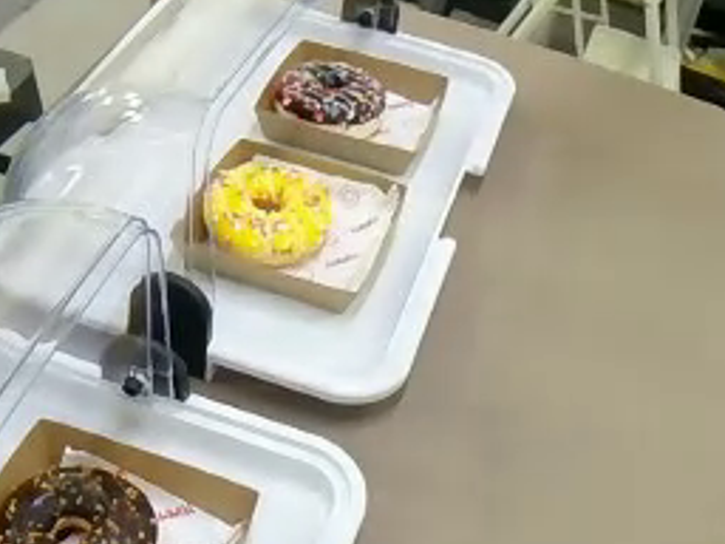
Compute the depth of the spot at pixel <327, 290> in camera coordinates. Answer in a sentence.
That's 0.71 meters.
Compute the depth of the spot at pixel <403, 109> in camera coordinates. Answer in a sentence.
That's 0.92 meters.
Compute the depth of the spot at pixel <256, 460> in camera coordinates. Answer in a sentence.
That's 0.61 meters.
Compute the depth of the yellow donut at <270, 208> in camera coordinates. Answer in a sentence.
That's 0.76 meters.
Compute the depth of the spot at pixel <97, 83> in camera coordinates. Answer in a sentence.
That's 0.63 meters.
